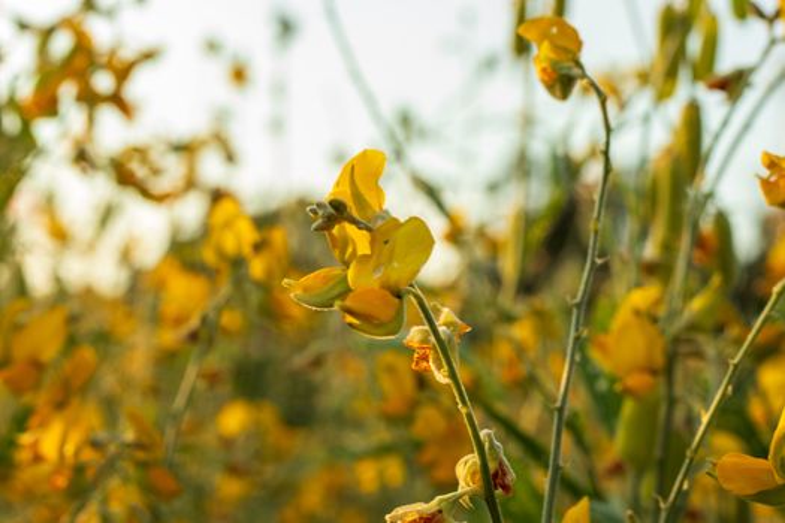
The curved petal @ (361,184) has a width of 1.0 cm.
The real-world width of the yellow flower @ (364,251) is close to 3.1 cm.
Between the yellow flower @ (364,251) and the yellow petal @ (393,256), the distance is 1.6 cm.
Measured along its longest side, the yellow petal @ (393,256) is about 2.0 cm.
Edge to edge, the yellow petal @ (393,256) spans 1.3 cm.
